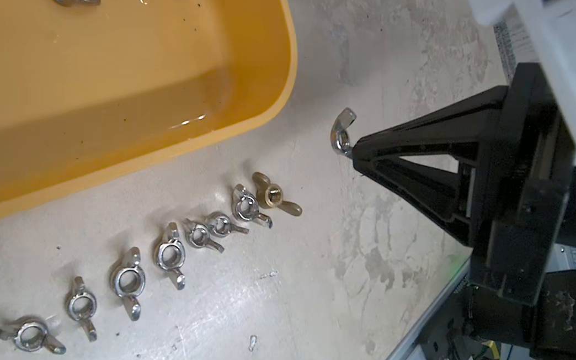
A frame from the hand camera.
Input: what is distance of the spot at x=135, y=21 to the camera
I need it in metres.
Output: 0.239
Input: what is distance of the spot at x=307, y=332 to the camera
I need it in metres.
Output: 0.303
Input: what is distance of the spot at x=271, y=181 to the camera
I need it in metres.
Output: 0.281
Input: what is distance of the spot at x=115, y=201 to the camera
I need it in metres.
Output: 0.222
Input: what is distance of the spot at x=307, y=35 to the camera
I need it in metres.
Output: 0.333
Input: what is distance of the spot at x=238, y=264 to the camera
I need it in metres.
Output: 0.269
